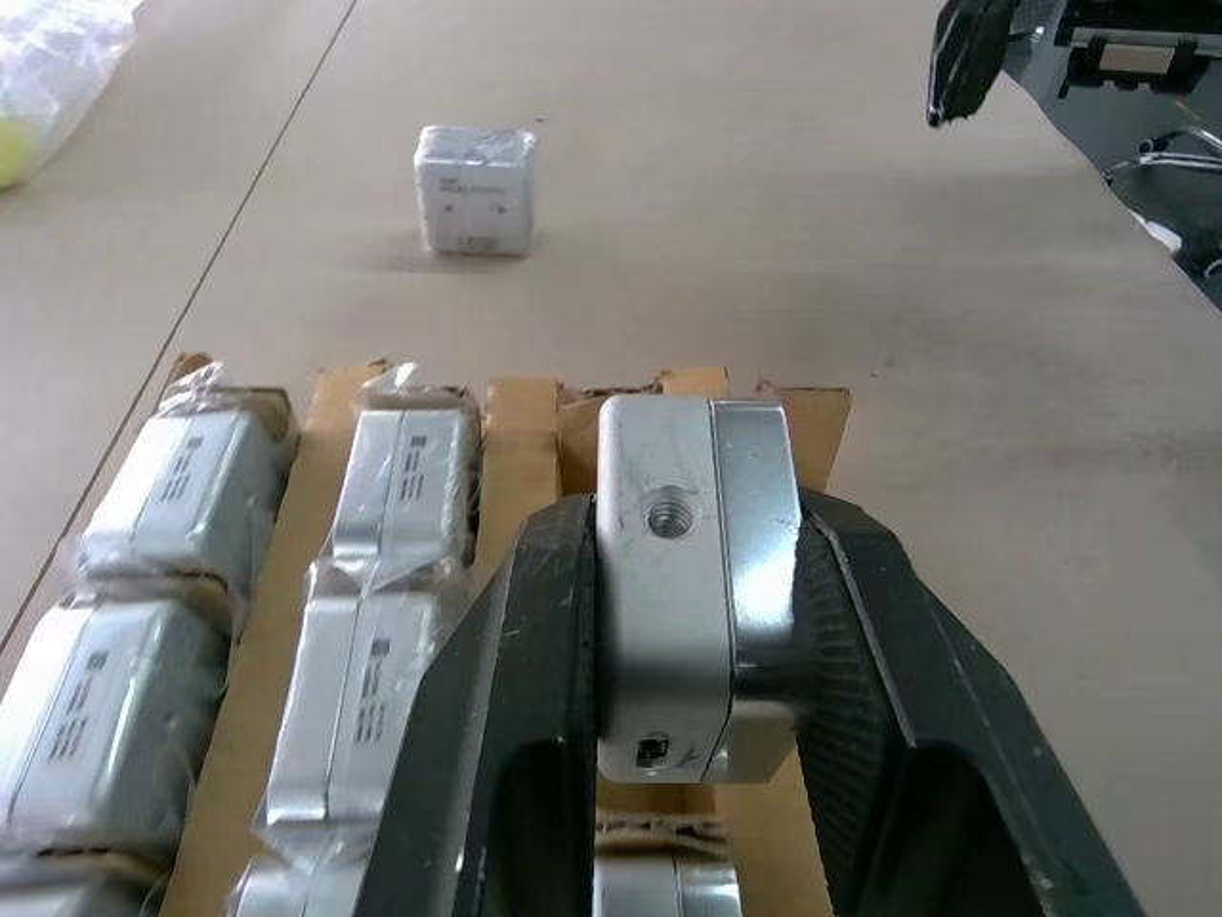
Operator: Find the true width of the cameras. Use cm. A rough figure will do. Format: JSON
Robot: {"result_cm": 2}
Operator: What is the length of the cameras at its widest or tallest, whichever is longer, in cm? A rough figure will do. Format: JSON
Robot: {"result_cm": 4}
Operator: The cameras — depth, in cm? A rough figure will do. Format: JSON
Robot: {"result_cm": 8}
